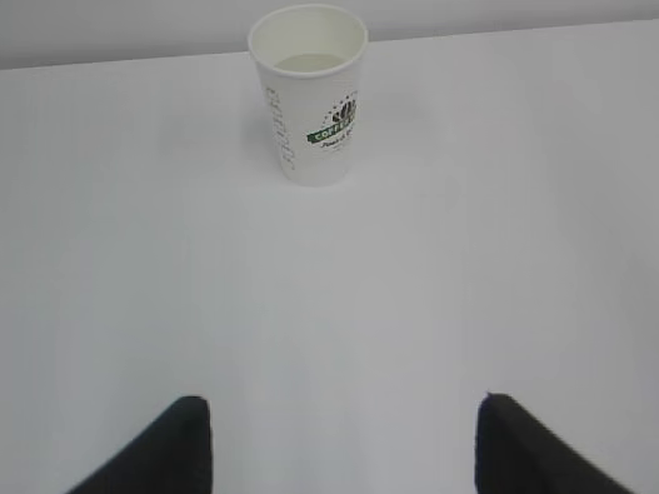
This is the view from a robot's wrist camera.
How far in front of the tool tip does the paper cup sit along the gripper's axis, ignoring sideways offset? Tell me briefly.
0.417 metres along the approach axis.
Relative to my gripper, is the paper cup on the left or the right? Tell me briefly.
Going by the photo, left.
According to the camera on the gripper, do we move up or down to point at the paper cup? Answer in a sentence.
I'd say up.
